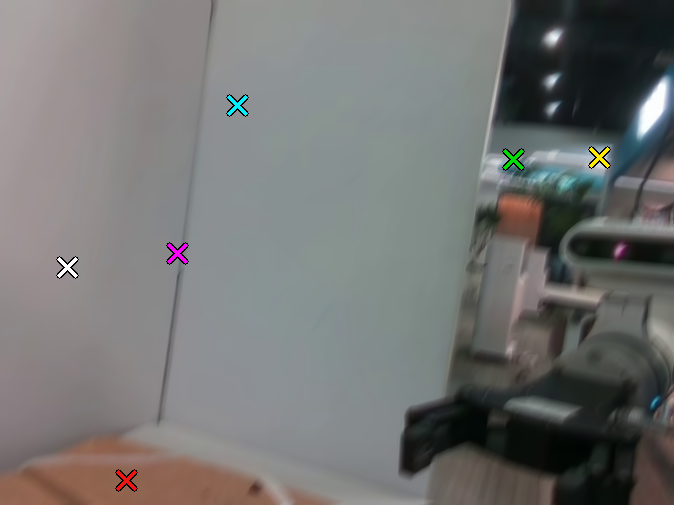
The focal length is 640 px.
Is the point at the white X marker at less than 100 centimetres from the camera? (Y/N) Y
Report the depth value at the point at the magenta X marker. The point at the magenta X marker appears at a camera distance of 82.8 centimetres.
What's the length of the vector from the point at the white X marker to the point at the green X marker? The distance separating the point at the white X marker and the point at the green X marker is roughly 376.1 centimetres.
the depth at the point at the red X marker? The point at the red X marker has a depth from the camera of 44.9 centimetres.
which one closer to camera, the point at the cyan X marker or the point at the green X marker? Between the point at the cyan X marker and the point at the green X marker, the one closer to the camera is the point at the cyan X marker.
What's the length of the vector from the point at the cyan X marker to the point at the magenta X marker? Taking depth into account, the point at the cyan X marker and the point at the magenta X marker are 20.3 centimetres apart.
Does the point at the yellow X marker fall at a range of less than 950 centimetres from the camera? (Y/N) Y
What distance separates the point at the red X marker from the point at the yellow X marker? The real-world distance between the point at the red X marker and the point at the yellow X marker is approximately 411.5 centimetres.
